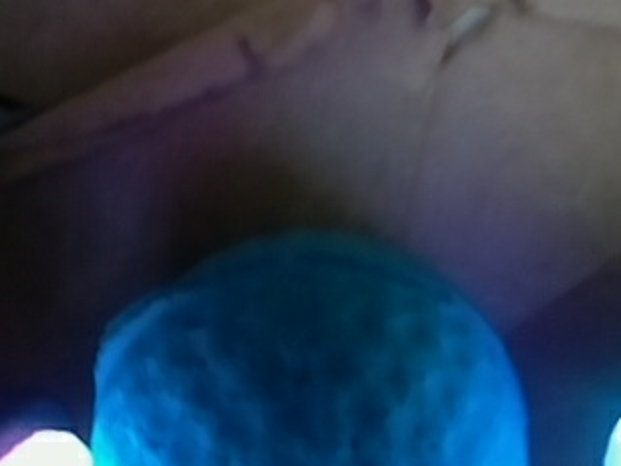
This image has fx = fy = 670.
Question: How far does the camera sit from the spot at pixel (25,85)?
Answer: About 6.8 cm.

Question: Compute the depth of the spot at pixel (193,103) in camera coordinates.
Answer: About 6.9 cm.

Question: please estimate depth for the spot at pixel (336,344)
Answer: About 6.5 cm.

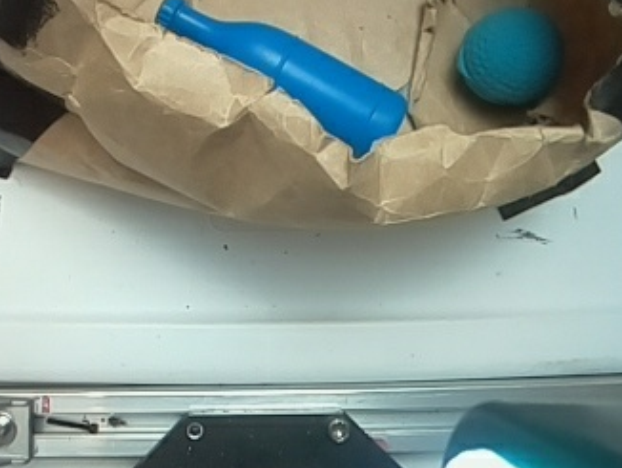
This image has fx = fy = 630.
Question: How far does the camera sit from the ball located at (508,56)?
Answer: About 27.3 cm.

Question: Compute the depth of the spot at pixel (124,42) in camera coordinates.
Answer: About 16.9 cm.

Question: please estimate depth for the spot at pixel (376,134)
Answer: About 26.3 cm.

